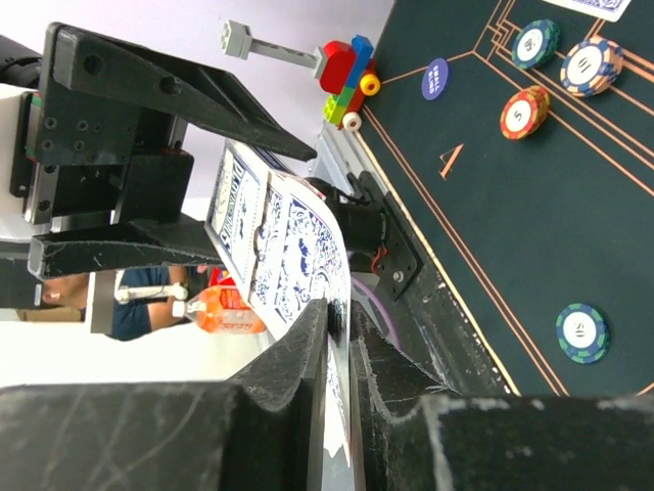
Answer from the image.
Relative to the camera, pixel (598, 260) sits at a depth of 32.6 centimetres.
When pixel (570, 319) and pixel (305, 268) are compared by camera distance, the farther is pixel (570, 319).
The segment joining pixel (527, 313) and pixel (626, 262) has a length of 9.5 centimetres.
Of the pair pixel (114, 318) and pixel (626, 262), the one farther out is pixel (114, 318).
